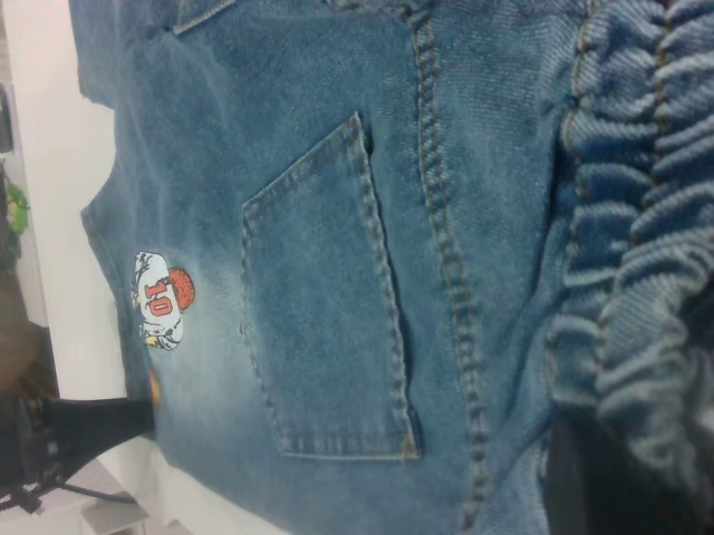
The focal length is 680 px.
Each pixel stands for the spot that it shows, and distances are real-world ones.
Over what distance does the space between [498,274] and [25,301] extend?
200.6 cm

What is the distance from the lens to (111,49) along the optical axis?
42.3 centimetres

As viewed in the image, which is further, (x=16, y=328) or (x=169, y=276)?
(x=16, y=328)

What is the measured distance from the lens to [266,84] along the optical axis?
0.262 meters

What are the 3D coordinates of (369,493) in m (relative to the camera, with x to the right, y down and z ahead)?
(0.007, 0.082, 0.256)

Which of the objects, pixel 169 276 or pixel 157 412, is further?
pixel 157 412

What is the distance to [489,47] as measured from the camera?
17.0cm

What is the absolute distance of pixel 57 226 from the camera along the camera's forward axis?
28.75 inches

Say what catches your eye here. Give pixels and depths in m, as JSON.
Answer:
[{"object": "ruched waistband", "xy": [636, 223], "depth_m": 0.143}, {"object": "patch pocket", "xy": [322, 302], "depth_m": 0.268}]

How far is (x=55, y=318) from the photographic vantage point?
0.826 m

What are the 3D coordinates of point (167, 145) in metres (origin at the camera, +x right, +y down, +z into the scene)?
(-0.092, -0.065, 0.342)

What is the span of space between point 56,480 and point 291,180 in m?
0.301

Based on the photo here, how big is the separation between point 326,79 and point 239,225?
10.3 cm

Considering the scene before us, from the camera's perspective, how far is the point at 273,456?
0.322 m

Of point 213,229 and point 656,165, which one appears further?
point 213,229

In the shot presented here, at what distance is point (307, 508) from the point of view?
0.298m

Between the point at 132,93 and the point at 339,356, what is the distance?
0.189 m

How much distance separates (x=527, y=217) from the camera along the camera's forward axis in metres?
0.166
